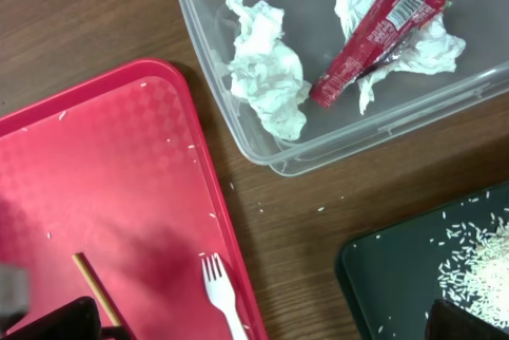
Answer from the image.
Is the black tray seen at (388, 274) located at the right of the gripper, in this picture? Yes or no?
yes
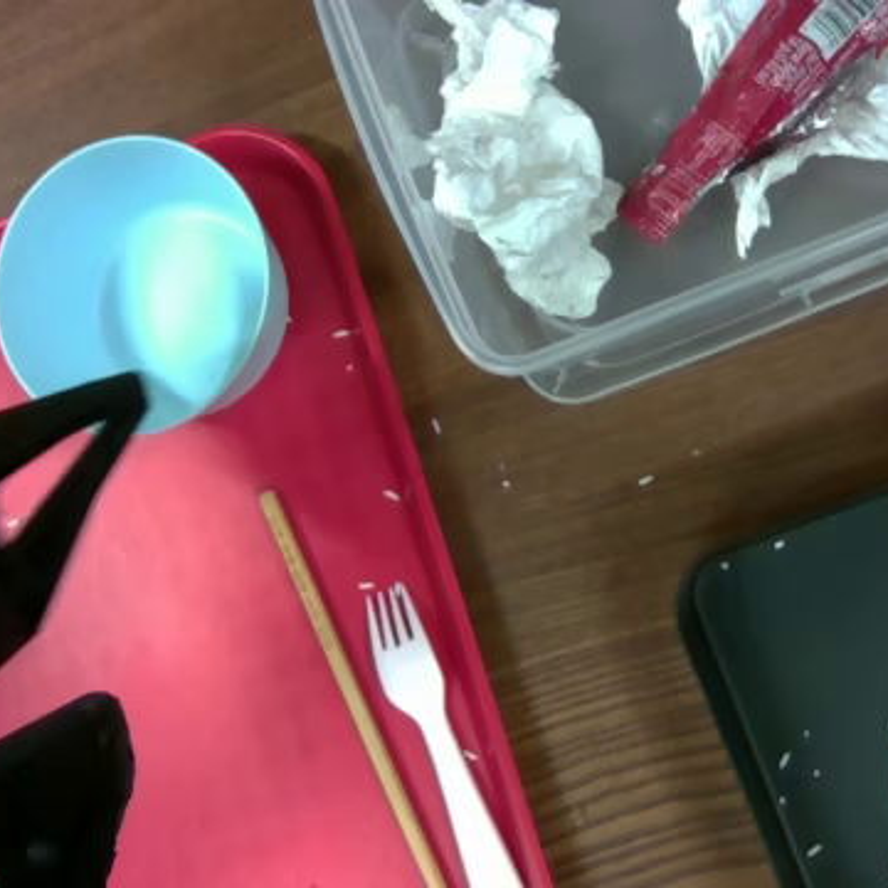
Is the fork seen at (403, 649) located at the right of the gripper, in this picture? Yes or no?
no
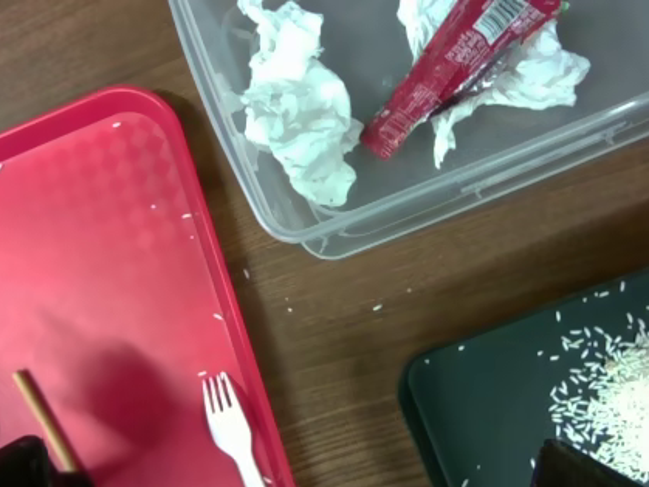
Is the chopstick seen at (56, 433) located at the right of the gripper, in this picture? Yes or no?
no
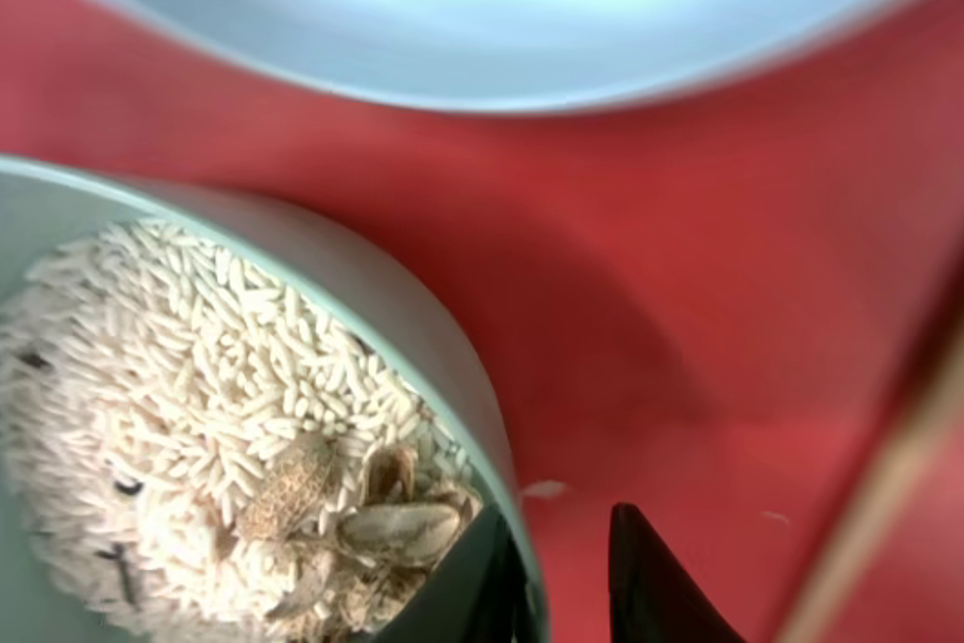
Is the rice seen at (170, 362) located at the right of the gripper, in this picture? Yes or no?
no
